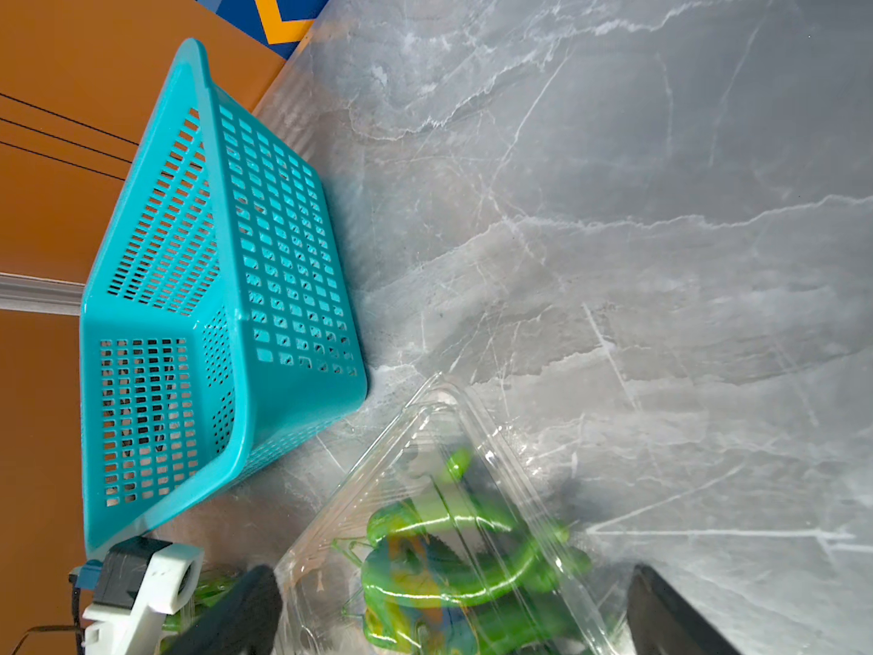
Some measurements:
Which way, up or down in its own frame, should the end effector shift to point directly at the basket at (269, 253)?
up
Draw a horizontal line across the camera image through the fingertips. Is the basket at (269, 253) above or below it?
above
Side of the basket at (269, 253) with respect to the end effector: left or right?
left
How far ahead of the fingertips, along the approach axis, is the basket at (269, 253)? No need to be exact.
18 cm
